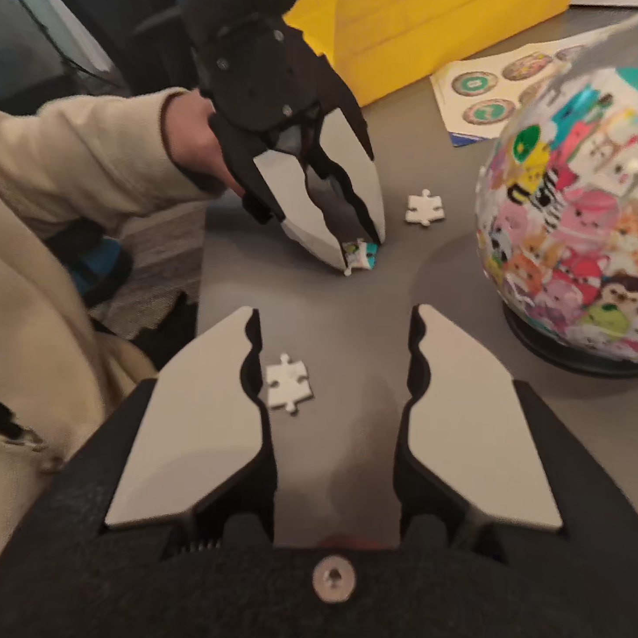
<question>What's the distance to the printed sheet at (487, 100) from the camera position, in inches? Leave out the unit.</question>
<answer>13.6</answer>
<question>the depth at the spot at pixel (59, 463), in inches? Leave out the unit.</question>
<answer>8.8</answer>
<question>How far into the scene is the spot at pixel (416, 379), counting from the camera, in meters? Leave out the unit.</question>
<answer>0.099</answer>
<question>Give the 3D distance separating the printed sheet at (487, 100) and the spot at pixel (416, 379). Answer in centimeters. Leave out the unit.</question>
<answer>36.3</answer>
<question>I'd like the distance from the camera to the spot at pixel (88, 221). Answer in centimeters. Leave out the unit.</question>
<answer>36.7</answer>
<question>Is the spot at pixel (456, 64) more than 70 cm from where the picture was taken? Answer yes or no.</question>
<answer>No</answer>
